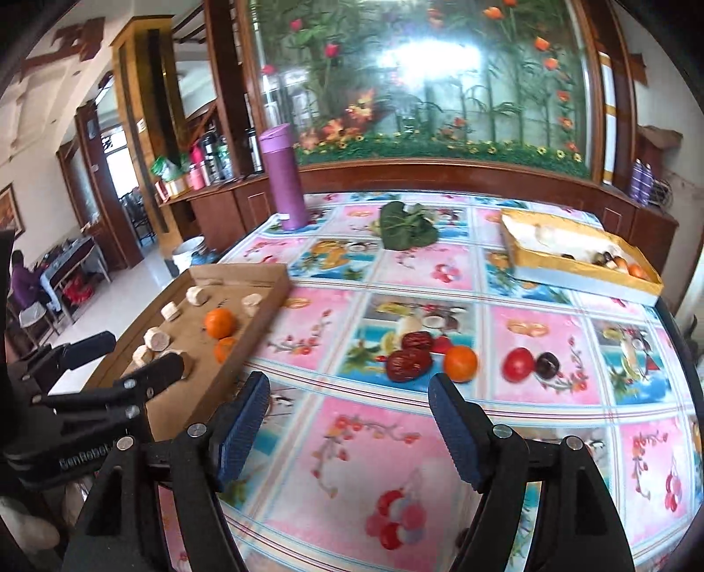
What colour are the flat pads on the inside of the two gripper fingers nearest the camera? The pads on the gripper fingers are dark blue.
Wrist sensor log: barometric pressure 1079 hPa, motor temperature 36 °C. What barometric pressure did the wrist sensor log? The wrist sensor logged a barometric pressure of 1079 hPa.
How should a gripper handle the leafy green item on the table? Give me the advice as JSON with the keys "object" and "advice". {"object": "leafy green item", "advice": "Grip it lightly and lift it slowly so the leaves don't get crushed or torn."}
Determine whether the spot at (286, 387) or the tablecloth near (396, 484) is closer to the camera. Pretty sure it's the tablecloth near (396, 484).
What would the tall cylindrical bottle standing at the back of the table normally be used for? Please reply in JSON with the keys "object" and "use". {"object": "tall cylindrical bottle", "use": "holding and carrying drinks"}
